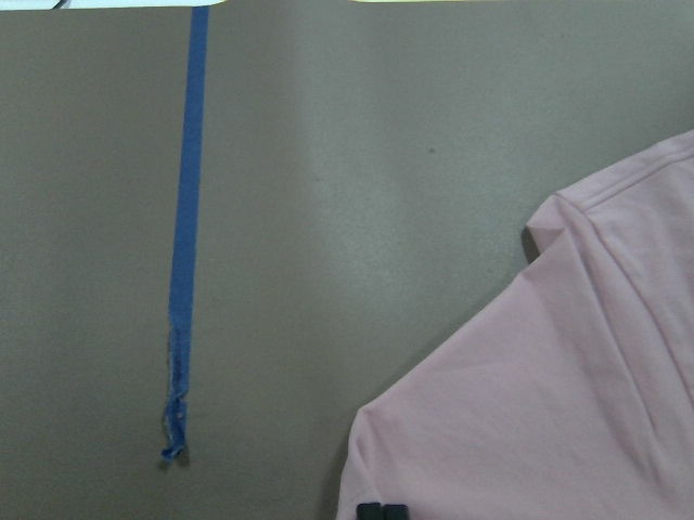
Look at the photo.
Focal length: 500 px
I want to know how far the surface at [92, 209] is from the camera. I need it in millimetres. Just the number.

236

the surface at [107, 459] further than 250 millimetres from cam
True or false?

False

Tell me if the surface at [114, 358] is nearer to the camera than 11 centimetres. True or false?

False

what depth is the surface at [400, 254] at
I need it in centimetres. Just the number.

23.2

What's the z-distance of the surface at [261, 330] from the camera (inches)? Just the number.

8.3

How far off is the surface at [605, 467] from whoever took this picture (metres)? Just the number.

0.192

